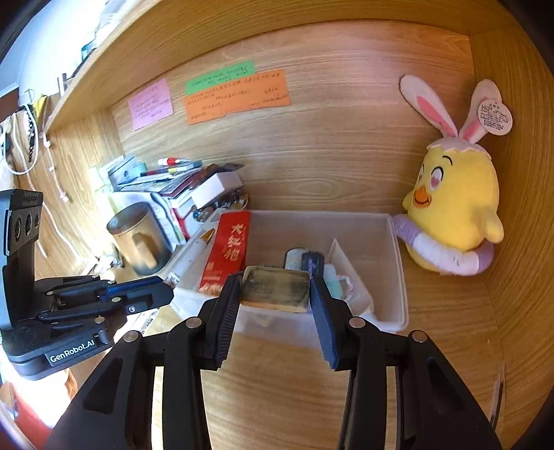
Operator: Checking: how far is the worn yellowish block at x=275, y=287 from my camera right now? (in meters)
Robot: About 0.119 m from the camera.
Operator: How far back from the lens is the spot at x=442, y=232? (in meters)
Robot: 0.183 m, roughly.
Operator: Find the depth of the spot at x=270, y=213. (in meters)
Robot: 0.300 m from the camera.
